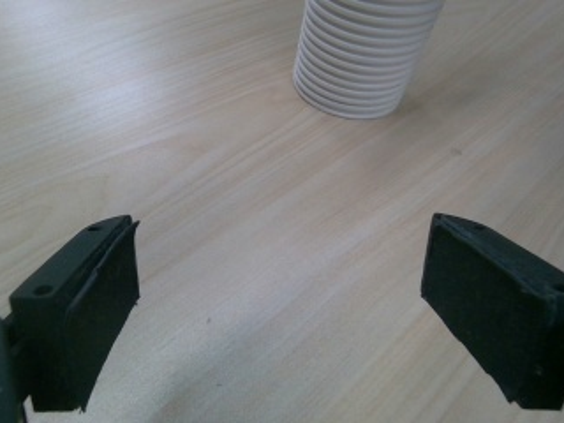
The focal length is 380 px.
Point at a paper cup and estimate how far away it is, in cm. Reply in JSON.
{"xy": [363, 37], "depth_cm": 19.9}
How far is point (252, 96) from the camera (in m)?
0.245
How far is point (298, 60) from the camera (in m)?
0.239
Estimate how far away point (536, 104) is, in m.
0.261
